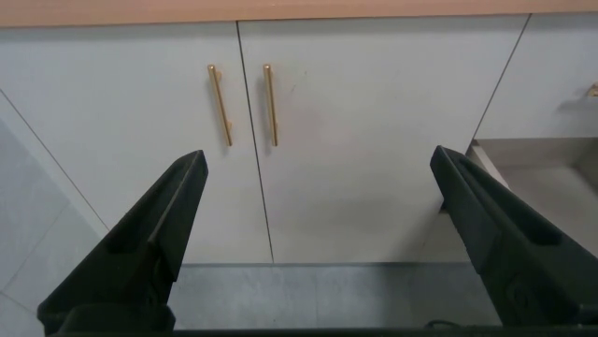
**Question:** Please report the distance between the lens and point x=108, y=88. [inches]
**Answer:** Estimated at 17.9 inches.

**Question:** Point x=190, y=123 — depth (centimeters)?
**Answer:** 49.9 centimeters from the camera.

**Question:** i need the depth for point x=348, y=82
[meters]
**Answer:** Depth: 0.450 meters.

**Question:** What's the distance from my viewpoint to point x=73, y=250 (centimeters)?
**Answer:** Around 64.4 centimeters.

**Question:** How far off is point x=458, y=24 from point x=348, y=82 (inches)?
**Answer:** Roughly 6.2 inches.

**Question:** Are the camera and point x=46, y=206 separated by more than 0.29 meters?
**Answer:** Yes

